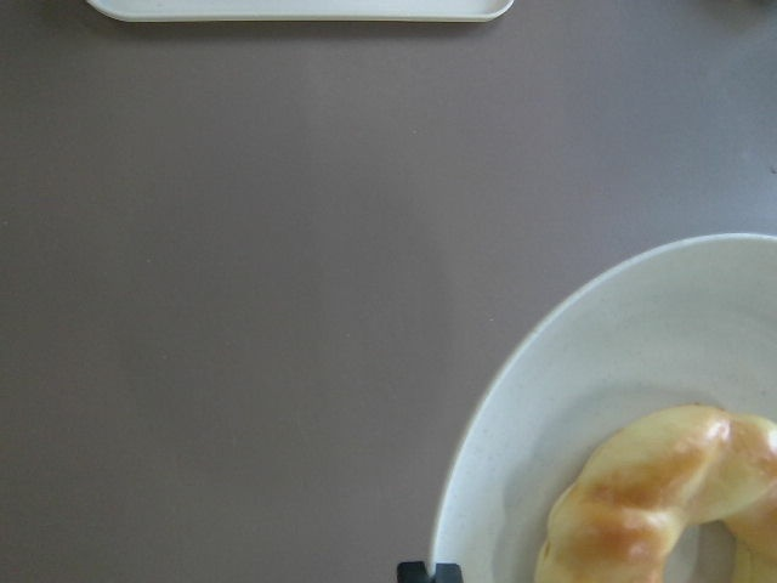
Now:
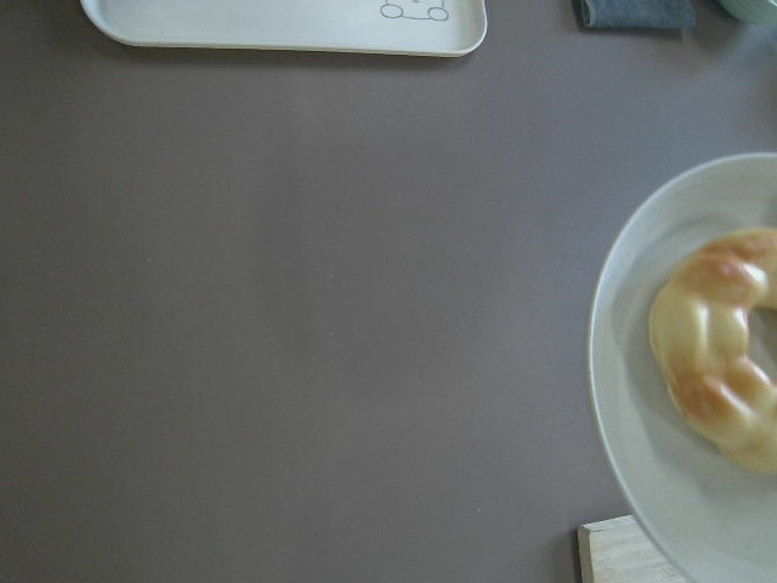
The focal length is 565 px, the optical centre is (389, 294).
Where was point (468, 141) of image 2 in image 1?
[497, 115]
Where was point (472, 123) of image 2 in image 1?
[501, 94]
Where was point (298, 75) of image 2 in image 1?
[310, 48]
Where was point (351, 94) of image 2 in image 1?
[369, 67]
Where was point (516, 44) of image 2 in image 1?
[546, 4]
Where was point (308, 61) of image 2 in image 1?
[321, 31]
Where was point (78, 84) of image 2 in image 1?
[68, 67]
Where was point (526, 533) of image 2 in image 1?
hidden
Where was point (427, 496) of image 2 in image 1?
hidden
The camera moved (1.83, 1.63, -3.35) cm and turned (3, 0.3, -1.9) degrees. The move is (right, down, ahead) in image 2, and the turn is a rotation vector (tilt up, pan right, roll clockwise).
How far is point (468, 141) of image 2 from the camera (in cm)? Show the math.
Same point in image 1: (497, 115)
Lens distortion: small
Without the rotation = (497, 115) rotated by (-3, -0.3, 1.9) degrees = (498, 151)
Shift in x = 498 - 468 = 30 px
Pixels from centre = 498 - 389 = 109 px
Depth = (focal length × move right - pixels from centre × move ahead) / shift = (565 × 1.83 - 109 × (-3.35)) / 30 = (1033.95 - (-365.15)) / 30 = 1399.1 / 30 = 46.6 cm
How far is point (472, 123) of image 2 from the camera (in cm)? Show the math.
Same point in image 1: (501, 94)
Lens distortion: small
Without the rotation = (501, 94) rotated by (-3, -0.3, 1.9) degrees = (502, 131)
Shift in x = 502 - 472 = 30 px
Pixels from centre = 502 - 389 = 113 px
Depth = (focal length × move right - pixels from centre × move ahead) / shift = (565 × 1.83 - 113 × (-3.35)) / 30 = (1033.95 - (-378.55)) / 30 = 1412.5 / 30 = 47.1 cm
